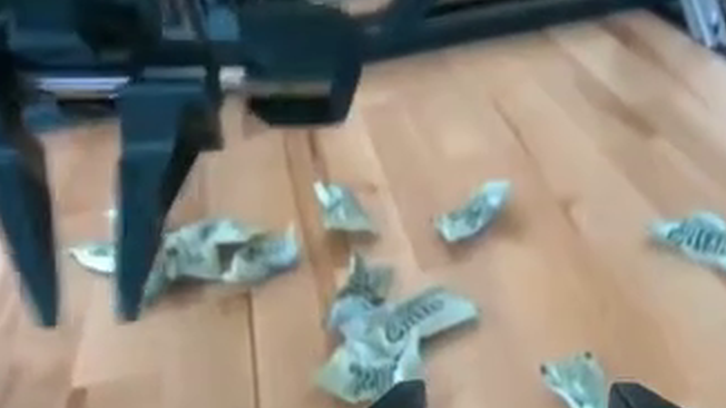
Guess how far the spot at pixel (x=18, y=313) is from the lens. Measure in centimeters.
~40.9 centimetres
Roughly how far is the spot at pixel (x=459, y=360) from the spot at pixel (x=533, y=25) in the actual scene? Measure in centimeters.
~40.1 centimetres
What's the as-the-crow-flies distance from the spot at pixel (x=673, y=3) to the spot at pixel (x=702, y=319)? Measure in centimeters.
~41.7 centimetres
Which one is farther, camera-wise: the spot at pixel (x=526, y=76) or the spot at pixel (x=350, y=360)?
the spot at pixel (x=526, y=76)
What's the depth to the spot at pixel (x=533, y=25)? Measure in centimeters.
~63.1 centimetres
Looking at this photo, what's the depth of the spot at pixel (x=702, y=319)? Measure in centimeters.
~30.5 centimetres
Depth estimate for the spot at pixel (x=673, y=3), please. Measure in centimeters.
~63.0 centimetres
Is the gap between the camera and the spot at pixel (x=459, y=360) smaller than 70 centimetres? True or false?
true
